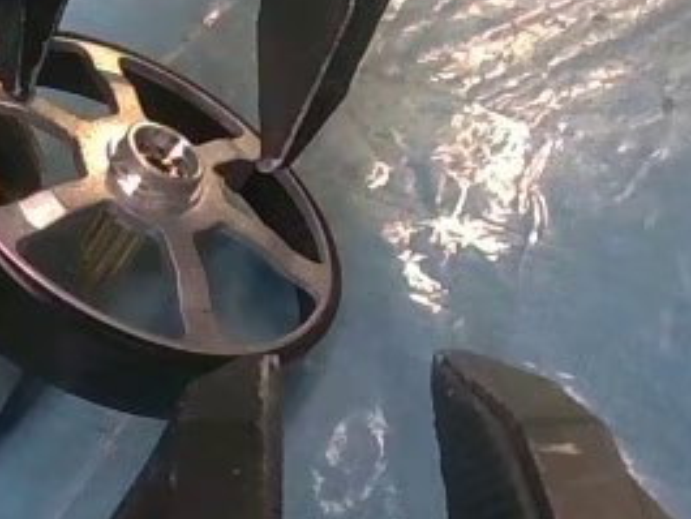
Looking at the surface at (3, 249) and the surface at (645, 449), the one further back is the surface at (645, 449).
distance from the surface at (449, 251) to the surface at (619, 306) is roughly 37 mm
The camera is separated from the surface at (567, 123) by 263 mm.
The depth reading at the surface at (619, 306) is 220 mm.
